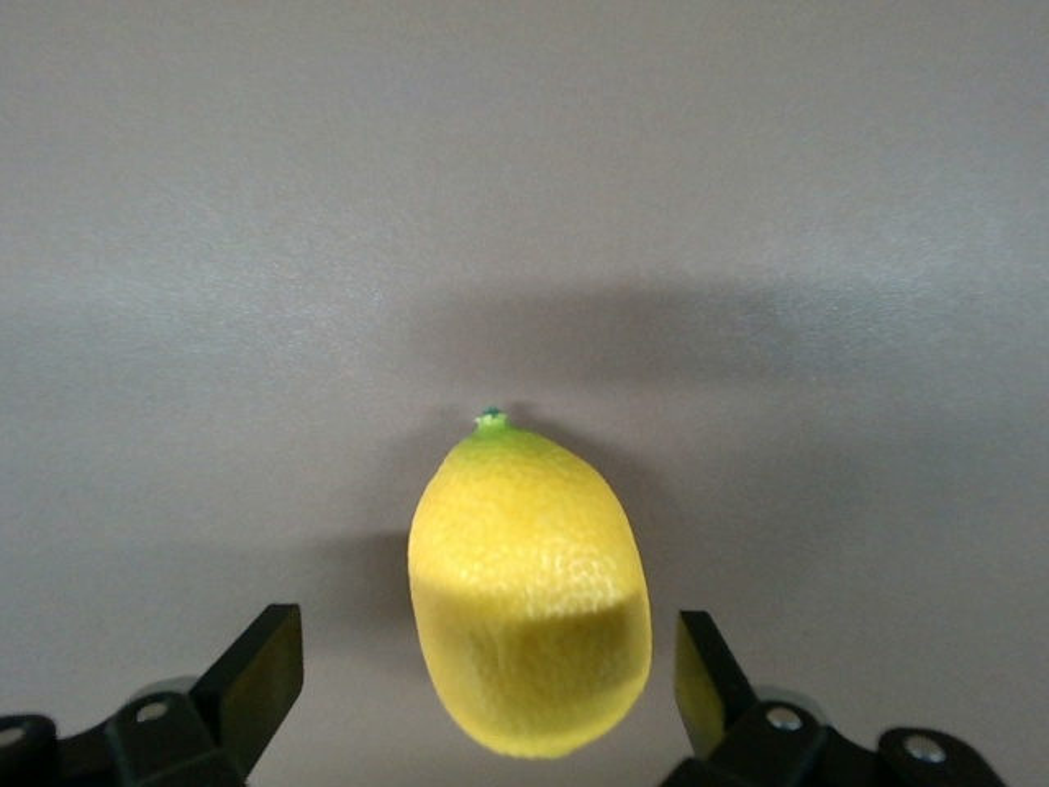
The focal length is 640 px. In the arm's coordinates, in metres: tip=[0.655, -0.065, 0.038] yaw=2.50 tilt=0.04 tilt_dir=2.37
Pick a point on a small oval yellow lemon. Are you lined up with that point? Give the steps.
Small oval yellow lemon: pixel (530, 600)
Spot straight below the gripper: (489, 640)
Gap right in the picture ≈ 0.010 m
Gap up in the picture ≈ 0.017 m
Picture right, in the arm's axes = (cos(yaw), sin(yaw)) = (cos(2.50), sin(2.50)) = (-0.801, 0.598)
Picture up, in the arm's axes = (-sin(yaw), cos(yaw)) = (-0.598, -0.801)
Move = gap right · picture right + gap up · picture up = 0.010 · (-0.801, 0.598) + 0.017 · (-0.598, -0.801) = (-0.018, -0.008) m
Goal = tip + move = (0.655, -0.065) + (-0.018, -0.008) = (0.637, -0.073) m
Distance to move = √((-0.018)² + (-0.008)²) = 0.01970 m
Lined up (within 0.02 m)? 0.01970 < 0.02, so yes
